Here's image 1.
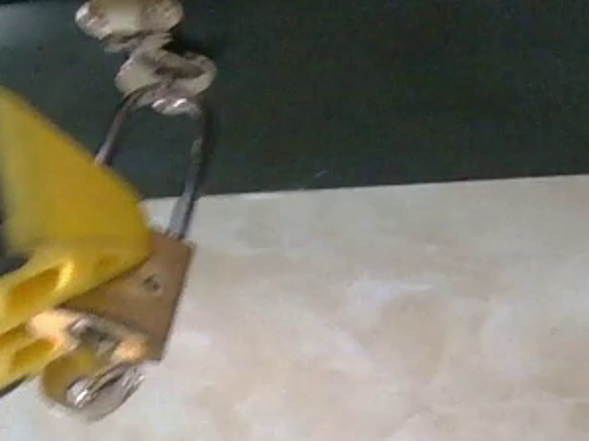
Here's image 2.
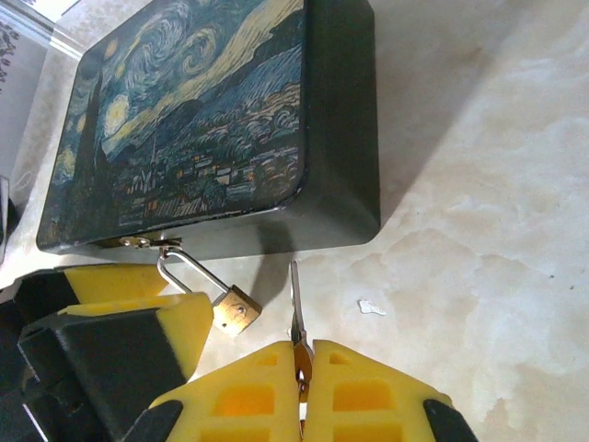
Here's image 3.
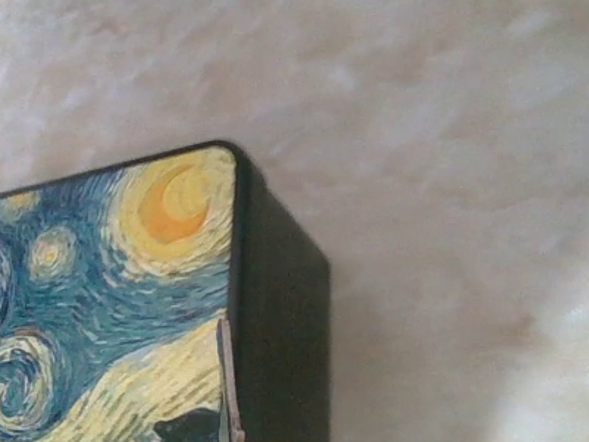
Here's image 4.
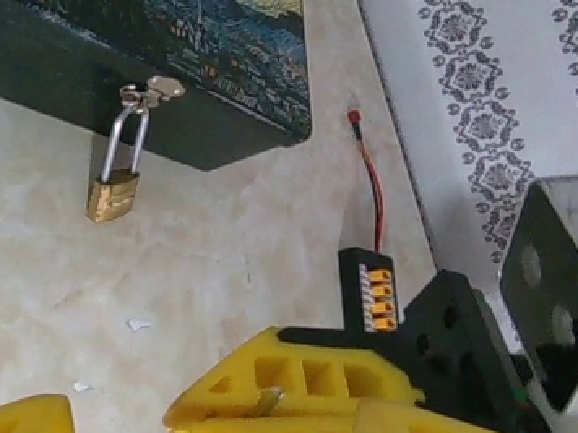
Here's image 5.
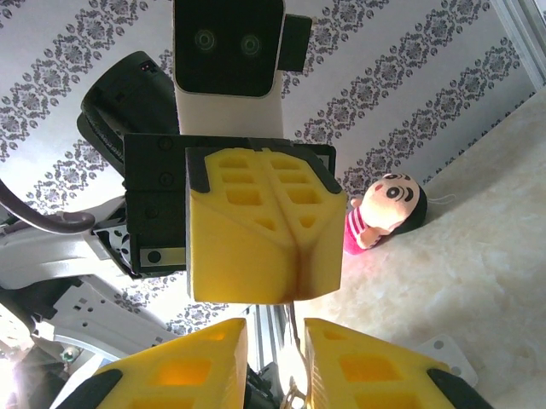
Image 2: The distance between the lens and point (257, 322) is 24.3 centimetres.
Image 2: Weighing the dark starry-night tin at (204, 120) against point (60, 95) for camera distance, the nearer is the dark starry-night tin at (204, 120).
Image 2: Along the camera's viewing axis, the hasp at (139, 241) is 20.9 centimetres out.
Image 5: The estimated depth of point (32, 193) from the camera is 64.3 centimetres.
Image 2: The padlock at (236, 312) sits 23.7 centimetres from the camera.
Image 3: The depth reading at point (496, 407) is 19.9 centimetres.
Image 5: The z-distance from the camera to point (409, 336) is 43.5 centimetres.
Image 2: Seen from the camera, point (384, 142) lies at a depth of 22.1 centimetres.
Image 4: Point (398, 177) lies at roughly 71.3 centimetres from the camera.
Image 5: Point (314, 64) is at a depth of 63.4 centimetres.
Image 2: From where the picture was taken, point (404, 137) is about 21.5 centimetres away.
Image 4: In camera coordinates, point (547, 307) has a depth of 15.2 centimetres.
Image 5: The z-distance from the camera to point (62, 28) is 55.8 centimetres.
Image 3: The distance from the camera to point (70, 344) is 16.7 centimetres.
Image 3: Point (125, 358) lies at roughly 15.7 centimetres from the camera.
